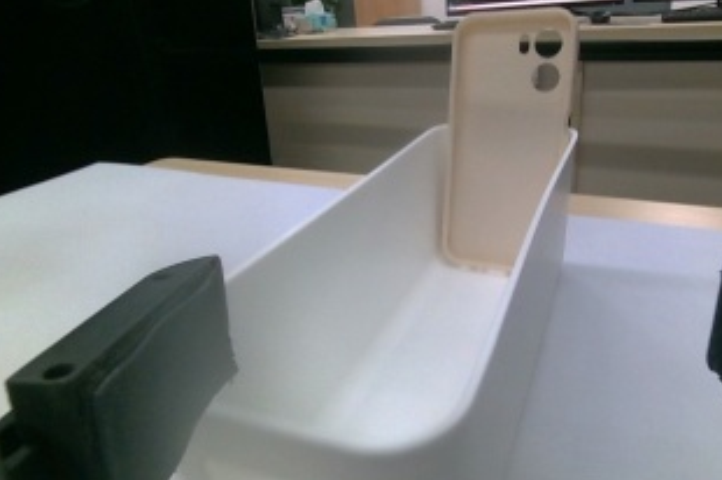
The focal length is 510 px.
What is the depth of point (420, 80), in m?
1.57
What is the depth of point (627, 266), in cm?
35.3
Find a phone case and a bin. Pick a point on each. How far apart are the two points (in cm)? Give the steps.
Phone case: pixel (508, 136), depth: about 33.8 cm
Bin: pixel (397, 346), depth: about 29.3 cm
Offset in the image plane: about 14.9 cm
Depth offset = 33.8 - 29.3 = 4.5 cm
Straight-line distance = sqrt(offset in the image plane^2 + depth offset^2) = sqrt(14.9^2 + 4.5^2) = 15.6 cm
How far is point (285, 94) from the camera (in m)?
1.78
